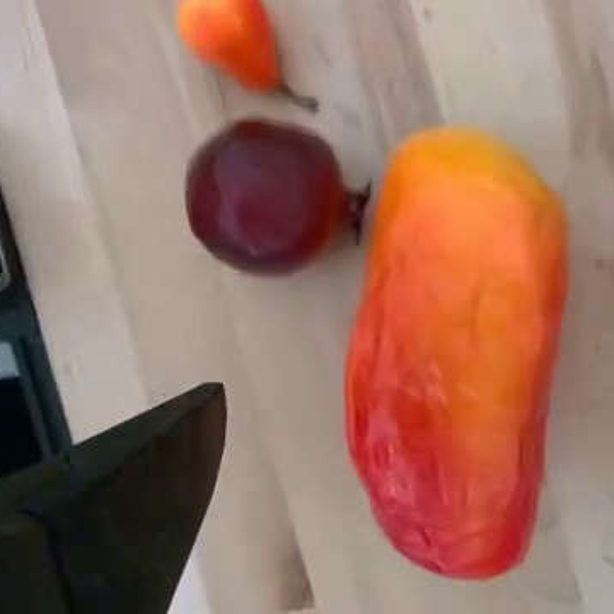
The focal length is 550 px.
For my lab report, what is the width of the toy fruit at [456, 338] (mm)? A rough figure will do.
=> 50 mm
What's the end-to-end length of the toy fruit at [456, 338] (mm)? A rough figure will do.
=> 111 mm
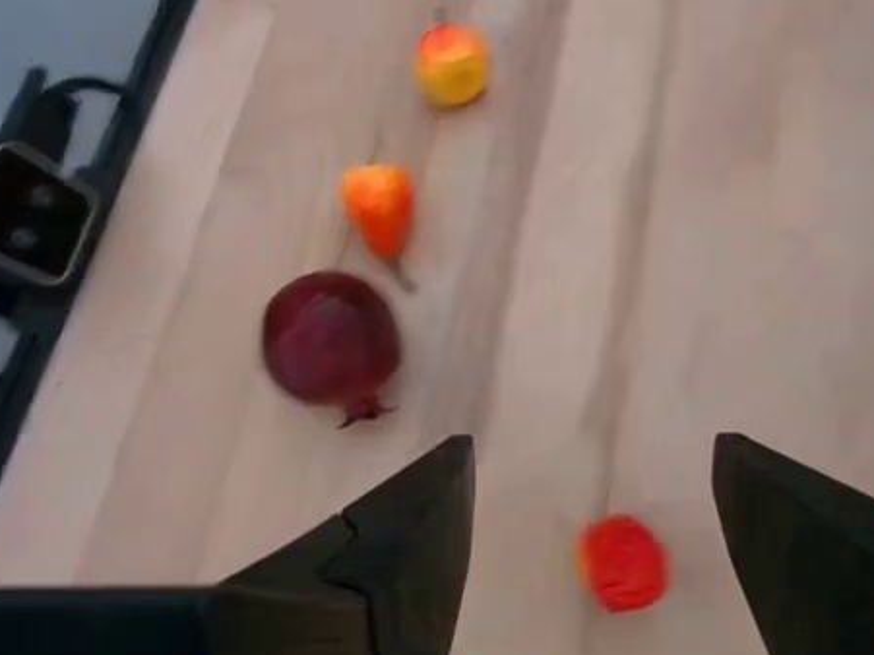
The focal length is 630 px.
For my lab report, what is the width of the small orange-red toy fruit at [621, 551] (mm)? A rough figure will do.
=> 25 mm
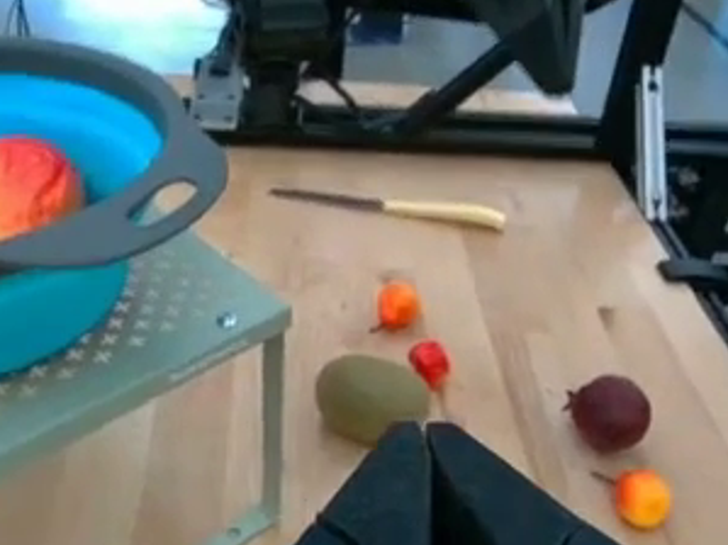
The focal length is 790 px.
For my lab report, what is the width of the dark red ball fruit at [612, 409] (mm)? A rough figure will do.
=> 46 mm
